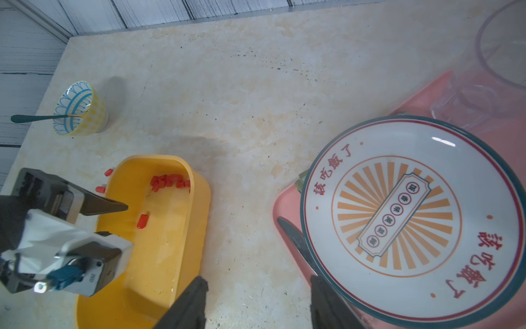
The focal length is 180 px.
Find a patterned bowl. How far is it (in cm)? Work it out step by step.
Position in the image: (79, 101)
Edges: (79, 81), (81, 135)
Span in the image = sqrt((81 - 79)^2 + (135 - 81)^2) = 54 px
Physical span ≈ 12.0 cm
Distance from the camera = focal length * physical span / span in the image = 180 * 12.0 / 54 = 40.0 cm
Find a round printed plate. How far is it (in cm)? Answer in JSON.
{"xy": [413, 200], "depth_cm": 20.6}
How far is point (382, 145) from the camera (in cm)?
22.0
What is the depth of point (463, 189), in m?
0.191
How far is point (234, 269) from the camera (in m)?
0.268
